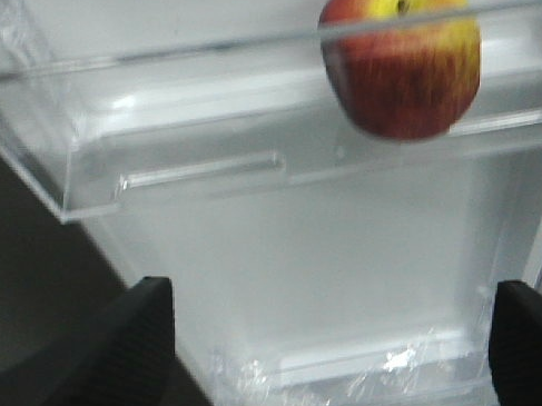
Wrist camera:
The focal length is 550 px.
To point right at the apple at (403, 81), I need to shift 3 centimetres to the right and 3 centimetres up.
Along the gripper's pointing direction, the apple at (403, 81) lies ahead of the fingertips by 13 centimetres.
